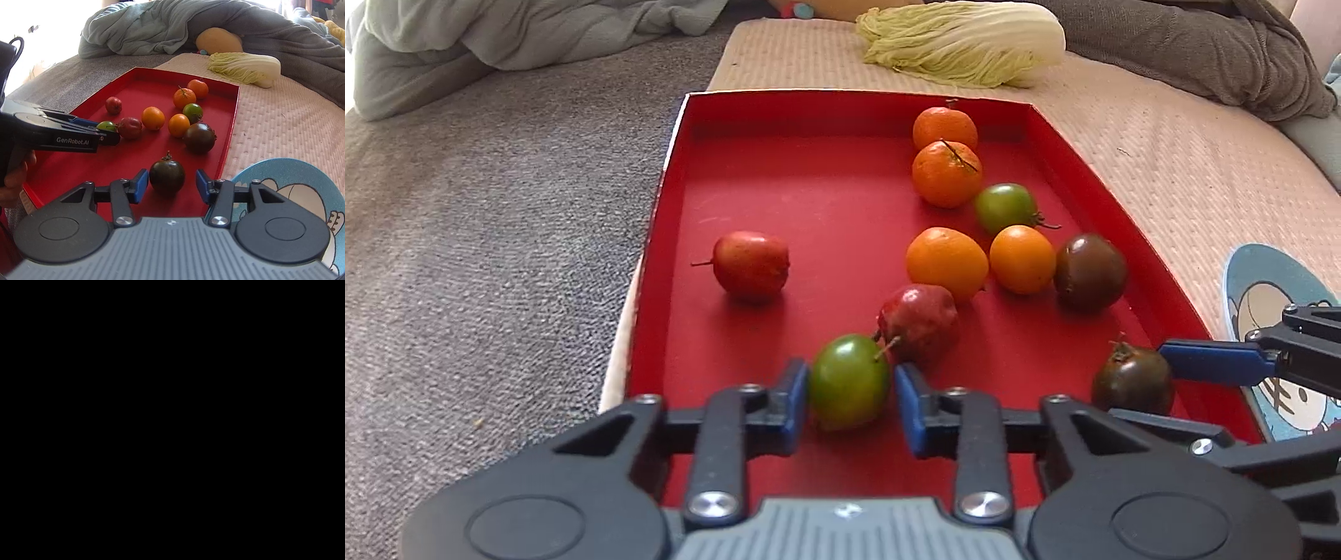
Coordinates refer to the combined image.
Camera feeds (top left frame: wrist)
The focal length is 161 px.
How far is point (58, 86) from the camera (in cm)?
44.1
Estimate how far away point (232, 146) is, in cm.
21.3
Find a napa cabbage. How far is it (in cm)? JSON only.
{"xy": [246, 69], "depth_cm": 32.4}
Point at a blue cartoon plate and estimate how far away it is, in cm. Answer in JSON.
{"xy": [302, 194], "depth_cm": 14.2}
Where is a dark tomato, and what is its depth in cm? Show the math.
Position in the image: (167, 177)
Endpoints: (155, 162), (179, 190)
Apparent size = √((179 − 155)² + (190 − 162)²) = 37 px
Real size ≈ 3.5 cm
Depth = focal length × real size ÷ apparent size = 161 × 3.5 ÷ 37 = 15.2 cm
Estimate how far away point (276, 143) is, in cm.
20.9
